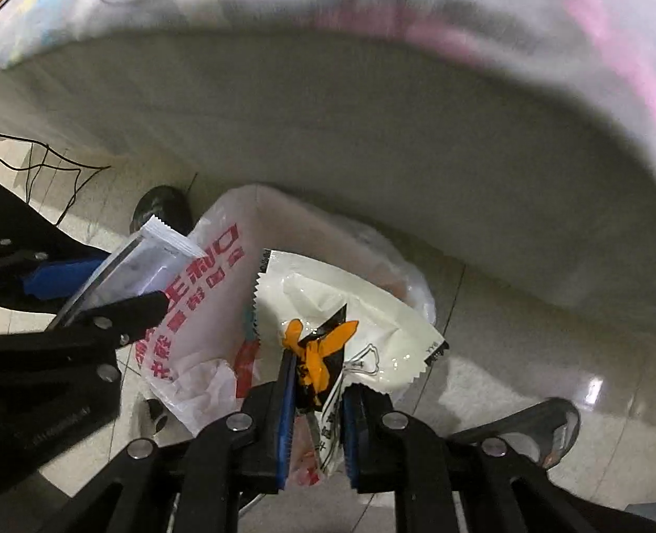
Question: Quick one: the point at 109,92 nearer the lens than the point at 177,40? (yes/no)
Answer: no

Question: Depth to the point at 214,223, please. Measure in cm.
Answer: 28.7cm

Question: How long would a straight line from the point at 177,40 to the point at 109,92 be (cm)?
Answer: 10.1cm

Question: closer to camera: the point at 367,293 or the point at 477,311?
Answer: the point at 367,293

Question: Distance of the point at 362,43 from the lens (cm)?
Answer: 8.5cm

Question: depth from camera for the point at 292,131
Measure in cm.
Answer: 16.5cm

